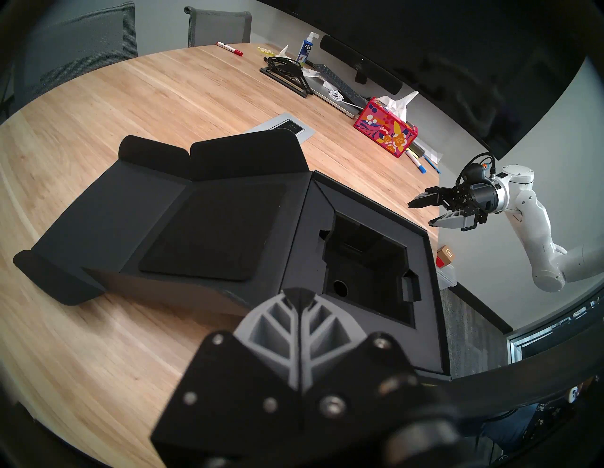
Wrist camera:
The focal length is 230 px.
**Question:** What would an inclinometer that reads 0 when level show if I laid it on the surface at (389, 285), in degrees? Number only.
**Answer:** 89

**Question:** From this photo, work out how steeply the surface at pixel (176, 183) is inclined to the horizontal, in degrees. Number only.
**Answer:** 15

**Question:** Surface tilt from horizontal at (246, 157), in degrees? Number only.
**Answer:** 85

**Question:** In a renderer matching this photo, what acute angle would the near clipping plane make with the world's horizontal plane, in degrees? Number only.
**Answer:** 43

